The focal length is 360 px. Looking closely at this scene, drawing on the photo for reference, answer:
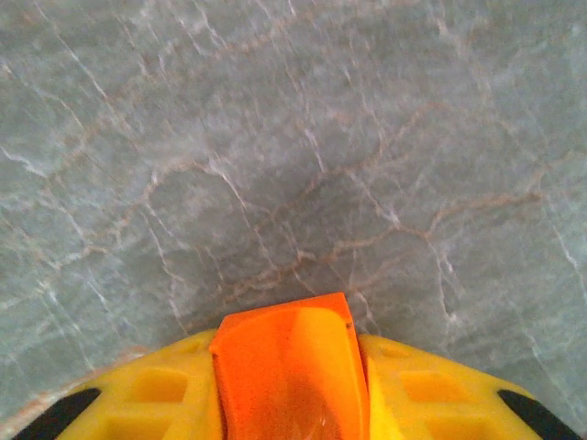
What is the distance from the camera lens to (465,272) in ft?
0.307

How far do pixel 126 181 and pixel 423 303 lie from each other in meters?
0.086

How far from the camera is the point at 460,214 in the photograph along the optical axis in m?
0.093

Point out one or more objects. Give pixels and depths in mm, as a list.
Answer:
- orange lego [286, 353]: 85 mm
- table [275, 137]: 94 mm

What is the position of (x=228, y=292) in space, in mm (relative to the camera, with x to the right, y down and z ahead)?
(-18, 20, 96)

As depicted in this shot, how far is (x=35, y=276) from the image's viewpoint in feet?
0.322

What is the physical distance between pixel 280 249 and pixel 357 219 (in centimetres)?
2.2

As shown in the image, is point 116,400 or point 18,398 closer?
point 116,400

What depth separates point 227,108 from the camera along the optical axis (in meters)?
0.094

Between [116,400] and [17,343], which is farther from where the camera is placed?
[17,343]

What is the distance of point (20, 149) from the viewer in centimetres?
9.6

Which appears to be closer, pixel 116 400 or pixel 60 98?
pixel 116 400

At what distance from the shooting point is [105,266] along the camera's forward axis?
0.319 ft

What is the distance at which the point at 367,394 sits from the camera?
0.251ft

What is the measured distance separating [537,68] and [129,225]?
0.114 metres

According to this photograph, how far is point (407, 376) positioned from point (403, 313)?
0.087ft

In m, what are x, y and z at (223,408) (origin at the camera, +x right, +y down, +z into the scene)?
(-0.015, 0.039, 0.073)

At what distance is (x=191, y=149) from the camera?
3.73 inches
